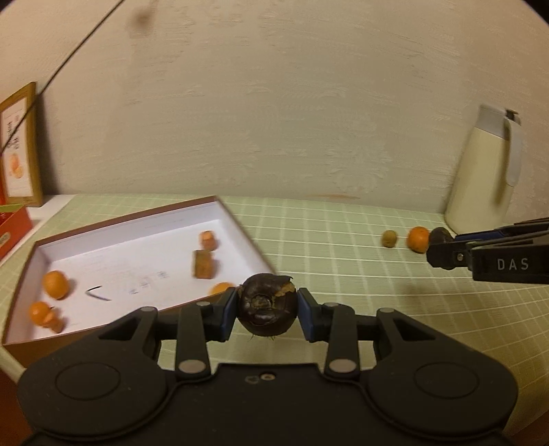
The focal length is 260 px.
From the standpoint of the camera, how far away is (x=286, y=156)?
1.564 ft

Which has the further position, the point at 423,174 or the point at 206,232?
the point at 423,174

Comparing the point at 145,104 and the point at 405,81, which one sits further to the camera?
the point at 145,104

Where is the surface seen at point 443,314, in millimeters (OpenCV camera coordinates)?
(220, 102, 253)

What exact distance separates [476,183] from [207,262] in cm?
47.4

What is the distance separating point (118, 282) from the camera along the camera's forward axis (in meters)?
0.289

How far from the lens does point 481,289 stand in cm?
28.3

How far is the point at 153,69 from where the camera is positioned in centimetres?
39.3

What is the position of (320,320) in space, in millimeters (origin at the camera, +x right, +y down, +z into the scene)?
(22, 37, 103)

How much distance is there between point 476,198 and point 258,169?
433 mm

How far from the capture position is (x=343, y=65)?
37.3cm

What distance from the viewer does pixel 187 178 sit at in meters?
0.515

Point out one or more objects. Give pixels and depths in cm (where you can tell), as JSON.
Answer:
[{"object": "green checked cloth", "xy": [343, 260], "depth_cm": 34.4}, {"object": "cream jug", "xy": [483, 174], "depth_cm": 32.6}, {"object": "open box", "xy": [166, 251], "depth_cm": 34.7}, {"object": "red box", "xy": [13, 226]}, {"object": "brown block", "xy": [203, 263], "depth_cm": 29.4}, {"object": "dark brown round fruit", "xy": [266, 309], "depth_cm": 13.1}]

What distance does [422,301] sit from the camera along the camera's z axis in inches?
10.82

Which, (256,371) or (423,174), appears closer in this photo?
(256,371)

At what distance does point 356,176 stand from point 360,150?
0.055 metres

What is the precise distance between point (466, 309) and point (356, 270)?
173 mm

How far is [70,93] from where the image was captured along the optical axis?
0.406m
